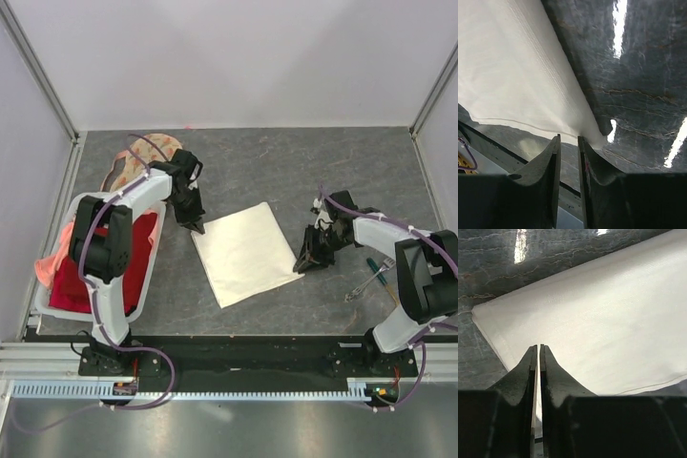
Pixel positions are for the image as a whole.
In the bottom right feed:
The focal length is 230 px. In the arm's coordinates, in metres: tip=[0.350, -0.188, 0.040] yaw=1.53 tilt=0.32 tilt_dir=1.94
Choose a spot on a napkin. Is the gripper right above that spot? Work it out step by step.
Napkin: pixel (613, 327)
Where the gripper would land: (528, 323)
Offset right in the picture ≈ 0.080 m
Offset up in the picture ≈ -0.030 m
Picture right, in the arm's axes = (cos(yaw), sin(yaw)) = (cos(1.53), sin(1.53)) = (0.041, 0.999)
Picture up, in the arm's axes = (-sin(yaw), cos(yaw)) = (-0.999, 0.041)
Move = offset right × picture right + offset up × picture up = 0.080 × (0.041, 0.999) + (-0.030) × (-0.999, 0.041) = (0.033, 0.079) m
Goal = tip + move = (0.350, -0.188) + (0.033, 0.079) = (0.383, -0.109) m
Distance to move = √(0.033² + 0.079²) = 0.086 m
Lined up (within 0.02 m)? 0.086 ≥ 0.02, so no
